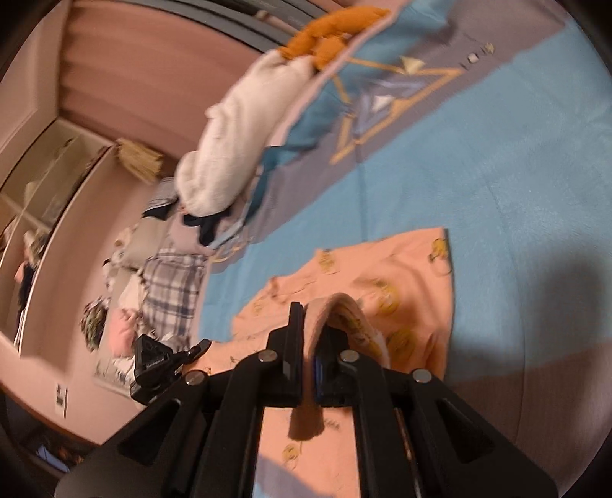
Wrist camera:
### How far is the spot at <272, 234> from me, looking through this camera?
About 434 millimetres.

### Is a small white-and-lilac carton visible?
No.

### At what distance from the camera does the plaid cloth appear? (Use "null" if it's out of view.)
About 880 millimetres.

